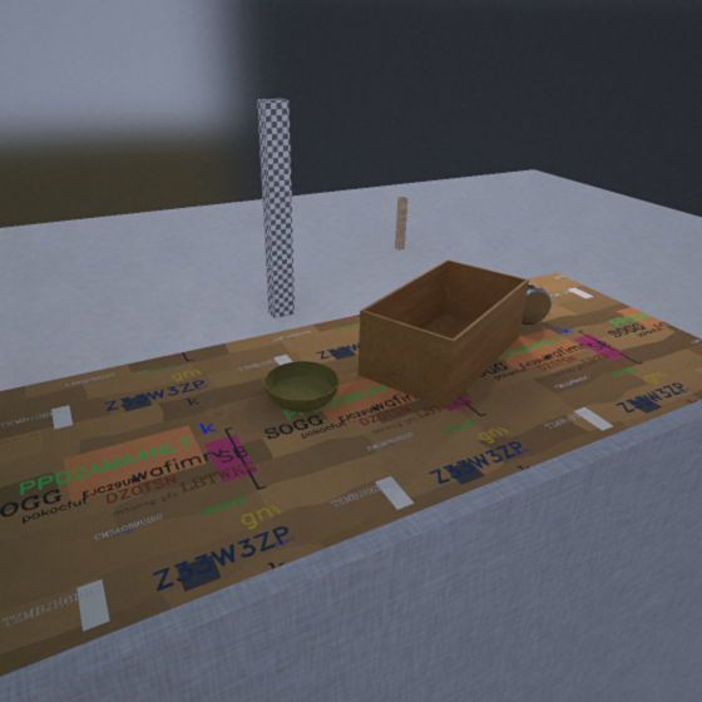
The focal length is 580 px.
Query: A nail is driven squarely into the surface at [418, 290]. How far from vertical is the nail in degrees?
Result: 90
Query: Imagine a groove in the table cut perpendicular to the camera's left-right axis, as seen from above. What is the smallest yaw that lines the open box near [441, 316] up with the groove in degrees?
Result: 35
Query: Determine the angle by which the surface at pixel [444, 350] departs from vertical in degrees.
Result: 0
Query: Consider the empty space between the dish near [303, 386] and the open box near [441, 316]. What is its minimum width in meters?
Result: 0.06
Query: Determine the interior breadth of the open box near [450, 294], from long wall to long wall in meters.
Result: 0.17
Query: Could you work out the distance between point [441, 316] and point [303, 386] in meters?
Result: 0.41
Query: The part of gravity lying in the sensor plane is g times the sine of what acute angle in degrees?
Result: 61
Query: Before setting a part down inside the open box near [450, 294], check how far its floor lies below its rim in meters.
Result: 0.13
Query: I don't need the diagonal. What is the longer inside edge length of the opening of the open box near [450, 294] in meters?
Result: 0.31
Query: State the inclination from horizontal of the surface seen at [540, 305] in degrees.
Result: 90
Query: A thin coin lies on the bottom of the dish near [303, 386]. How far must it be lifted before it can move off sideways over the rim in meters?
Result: 0.03
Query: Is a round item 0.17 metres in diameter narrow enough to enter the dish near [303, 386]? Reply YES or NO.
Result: NO
